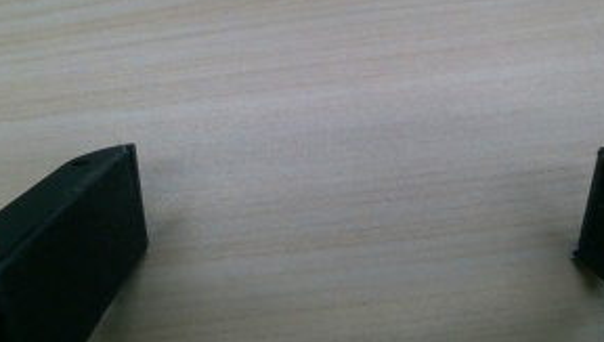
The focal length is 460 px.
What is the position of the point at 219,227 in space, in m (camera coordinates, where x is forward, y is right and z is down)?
(0.105, -0.019, 0.013)

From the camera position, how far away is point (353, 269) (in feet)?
0.33

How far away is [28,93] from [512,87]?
0.13 meters

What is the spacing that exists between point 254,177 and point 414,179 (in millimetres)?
38

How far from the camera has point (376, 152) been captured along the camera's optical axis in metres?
0.11

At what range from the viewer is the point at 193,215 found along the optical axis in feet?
0.35

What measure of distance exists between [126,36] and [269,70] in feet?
0.14

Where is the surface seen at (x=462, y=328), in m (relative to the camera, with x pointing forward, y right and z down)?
(0.094, 0.033, 0.032)

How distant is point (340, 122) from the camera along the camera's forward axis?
113 millimetres

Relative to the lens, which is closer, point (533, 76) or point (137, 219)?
point (137, 219)

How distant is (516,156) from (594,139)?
0.80 inches

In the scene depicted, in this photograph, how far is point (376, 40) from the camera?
12.3 cm

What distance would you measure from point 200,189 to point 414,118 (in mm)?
55

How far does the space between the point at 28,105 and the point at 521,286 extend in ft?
0.42

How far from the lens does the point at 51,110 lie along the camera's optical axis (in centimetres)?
12.0

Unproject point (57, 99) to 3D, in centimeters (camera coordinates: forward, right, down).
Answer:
(12.1, -6.4, -1.9)

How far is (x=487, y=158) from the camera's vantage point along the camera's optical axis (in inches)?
4.24

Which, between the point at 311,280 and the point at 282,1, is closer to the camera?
the point at 311,280

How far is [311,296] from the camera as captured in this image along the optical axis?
0.322ft

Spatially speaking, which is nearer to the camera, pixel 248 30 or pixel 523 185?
pixel 523 185

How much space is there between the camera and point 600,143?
0.11 m
